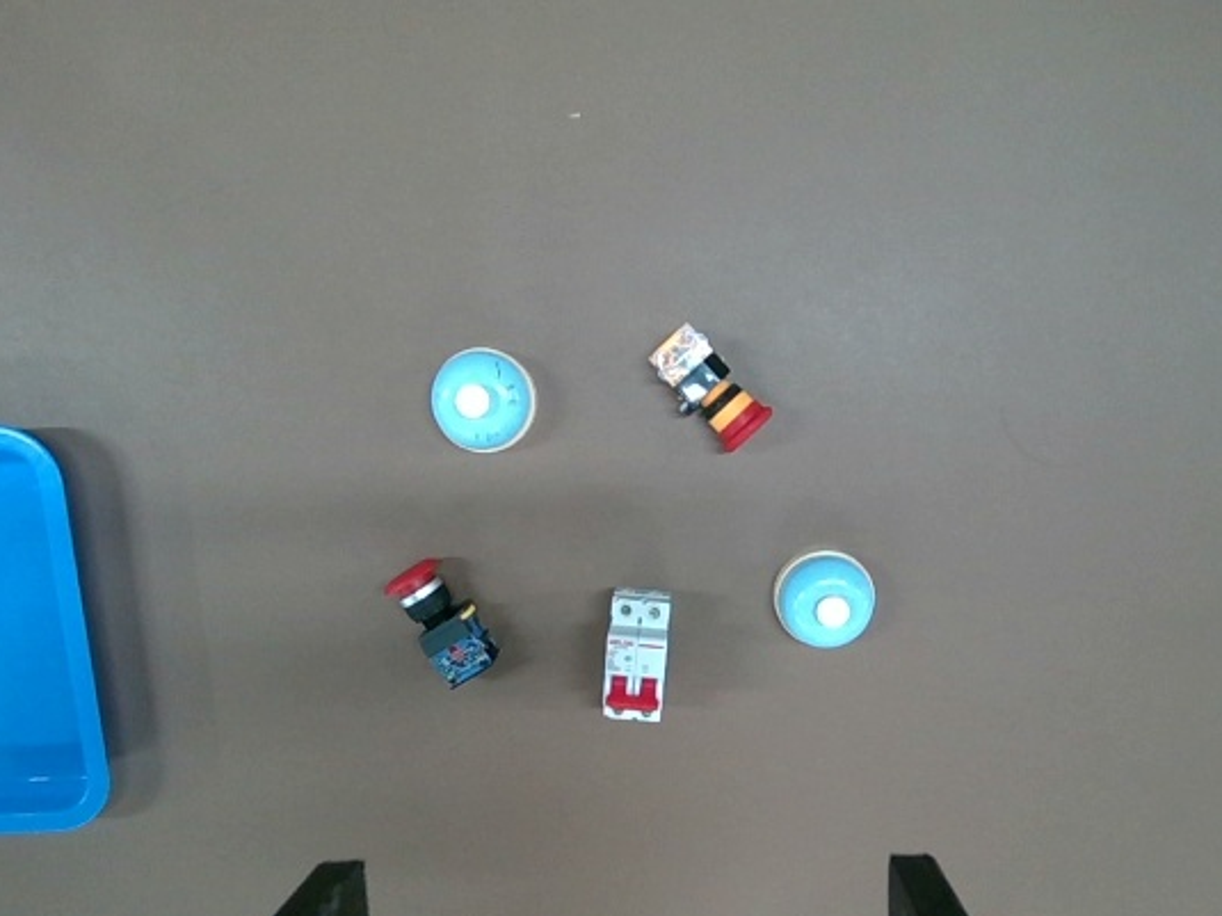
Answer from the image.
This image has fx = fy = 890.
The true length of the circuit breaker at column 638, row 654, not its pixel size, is seventy-nine millimetres.
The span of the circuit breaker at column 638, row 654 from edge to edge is thirty-six millimetres.
